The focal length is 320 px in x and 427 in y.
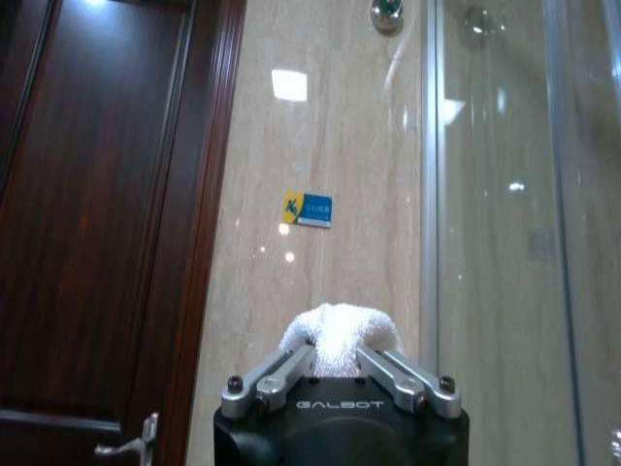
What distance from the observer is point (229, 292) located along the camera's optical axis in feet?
2.426

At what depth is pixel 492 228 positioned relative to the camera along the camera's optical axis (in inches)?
23.05

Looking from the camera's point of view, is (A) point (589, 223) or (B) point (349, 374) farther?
(A) point (589, 223)

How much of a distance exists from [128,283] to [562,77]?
3.106 ft

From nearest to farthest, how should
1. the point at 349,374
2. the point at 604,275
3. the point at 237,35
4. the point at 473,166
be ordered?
the point at 349,374 < the point at 604,275 < the point at 473,166 < the point at 237,35

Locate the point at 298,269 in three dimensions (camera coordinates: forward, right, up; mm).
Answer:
(757, -37, -57)

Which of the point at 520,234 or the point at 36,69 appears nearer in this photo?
the point at 520,234

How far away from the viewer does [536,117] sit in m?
0.467

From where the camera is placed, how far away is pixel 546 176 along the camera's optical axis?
0.433 m

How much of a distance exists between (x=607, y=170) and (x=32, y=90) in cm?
131.3

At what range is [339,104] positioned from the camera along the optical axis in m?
0.852

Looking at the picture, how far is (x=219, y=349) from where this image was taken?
2.336 feet

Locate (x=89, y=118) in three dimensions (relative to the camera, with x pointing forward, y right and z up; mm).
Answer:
(909, -651, 258)

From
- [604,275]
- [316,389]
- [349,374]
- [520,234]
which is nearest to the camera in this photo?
[316,389]

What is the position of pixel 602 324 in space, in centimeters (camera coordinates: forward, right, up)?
(34.5, 31.7, -7.2)

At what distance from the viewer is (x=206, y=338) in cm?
71.6

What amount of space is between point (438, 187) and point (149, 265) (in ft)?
2.501

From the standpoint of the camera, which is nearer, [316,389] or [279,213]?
[316,389]

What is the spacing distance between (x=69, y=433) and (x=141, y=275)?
0.316m

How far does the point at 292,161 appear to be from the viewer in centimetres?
81.3

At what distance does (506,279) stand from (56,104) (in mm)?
1187

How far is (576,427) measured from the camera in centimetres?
34.7

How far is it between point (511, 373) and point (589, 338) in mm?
143
